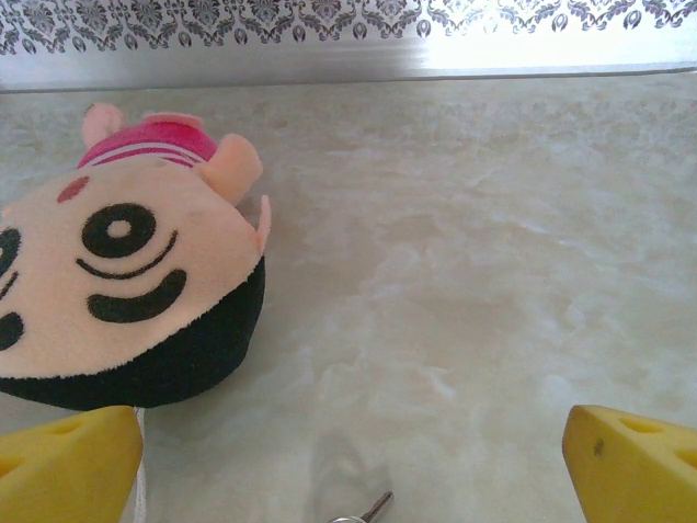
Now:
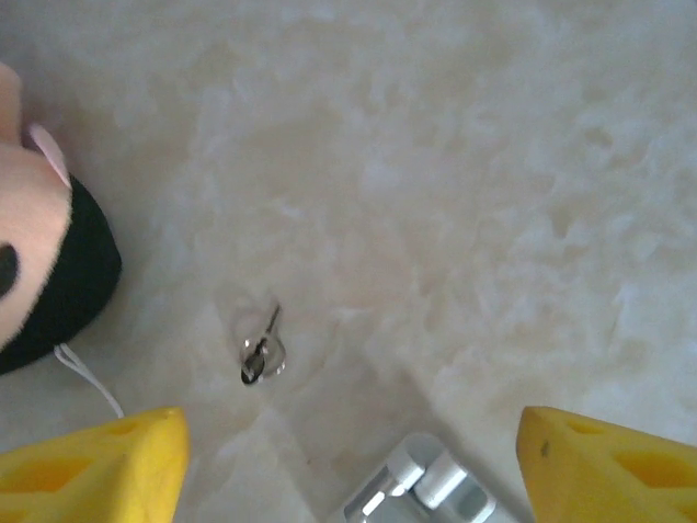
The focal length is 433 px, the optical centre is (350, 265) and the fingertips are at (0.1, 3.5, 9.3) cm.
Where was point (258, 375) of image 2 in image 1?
out of view
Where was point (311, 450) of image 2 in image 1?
out of view
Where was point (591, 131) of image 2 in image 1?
out of view
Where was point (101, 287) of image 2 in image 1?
[217, 367]
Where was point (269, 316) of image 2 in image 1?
[373, 499]
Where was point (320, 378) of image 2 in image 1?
out of view
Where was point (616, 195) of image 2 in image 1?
out of view
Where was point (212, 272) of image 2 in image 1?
[327, 413]
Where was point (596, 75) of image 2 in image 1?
out of view
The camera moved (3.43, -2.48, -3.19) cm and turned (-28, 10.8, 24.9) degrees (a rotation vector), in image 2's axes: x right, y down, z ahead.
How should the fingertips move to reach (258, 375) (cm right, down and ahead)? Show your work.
Same point in image 1: out of view, so can't triangulate
Depth by eye ≈ 20.4 cm
Right of the camera = (x − centre x) × depth ÷ focal length = (258 − 350) × 20.4 ÷ 433 = -4.3 cm
Down from the camera = (y − centre y) × depth ÷ focal length = (375 − 265) × 20.4 ÷ 433 = 5.2 cm
Offset = (right, down, depth) − fingertips = (-4.3, 5.2, 20.4) − (0.1, 3.5, 9.3) = (-4.4, 1.7, 11.1) cm
Between the fingers? no
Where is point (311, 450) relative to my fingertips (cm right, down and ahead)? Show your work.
Same point in image 1: out of view, so can't triangulate
Depth by eye ≈ 19.3 cm
Right of the camera = (x − centre x) × depth ÷ focal length = (311 − 350) × 19.3 ÷ 433 = -1.7 cm
Down from the camera = (y − centre y) × depth ÷ focal length = (450 − 265) × 19.3 ÷ 433 = 8.2 cm
Offset = (right, down, depth) − fingertips = (-1.7, 8.2, 19.3) − (0.1, 3.5, 9.3) = (-1.8, 4.7, 10.0) cm
Between the fingers? no
